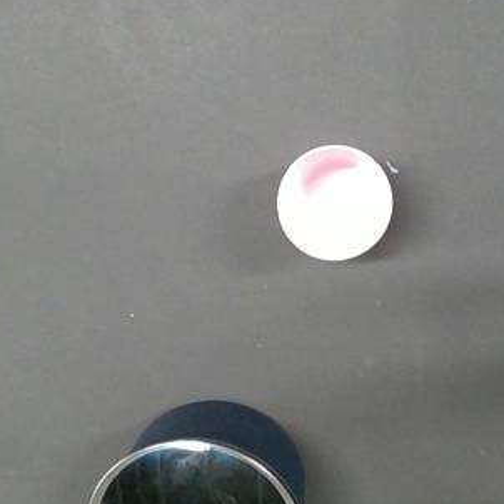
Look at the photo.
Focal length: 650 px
Jaw opening for the cup? I need it in centimetres.
=> 7.7 cm
Tell me how far into the scene the cup sits, measured from the camera. I need it in centimetres.
=> 45.7 cm
